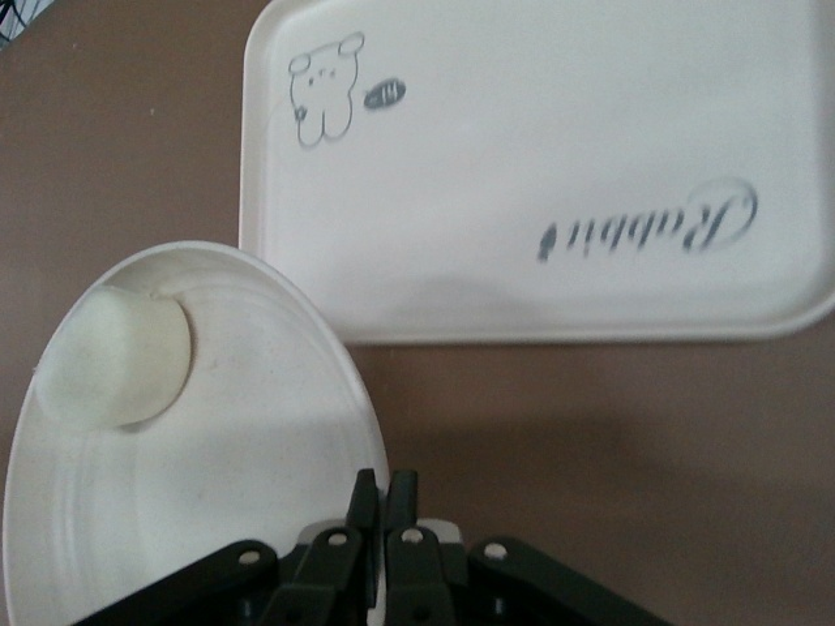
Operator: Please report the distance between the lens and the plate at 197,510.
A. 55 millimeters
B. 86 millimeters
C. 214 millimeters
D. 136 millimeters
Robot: C. 214 millimeters
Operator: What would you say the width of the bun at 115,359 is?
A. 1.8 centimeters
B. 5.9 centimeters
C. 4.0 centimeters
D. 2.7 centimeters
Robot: B. 5.9 centimeters
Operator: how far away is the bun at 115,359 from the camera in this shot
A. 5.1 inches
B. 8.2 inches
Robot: B. 8.2 inches
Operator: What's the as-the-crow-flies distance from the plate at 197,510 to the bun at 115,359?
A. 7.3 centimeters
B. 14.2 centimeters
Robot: A. 7.3 centimeters
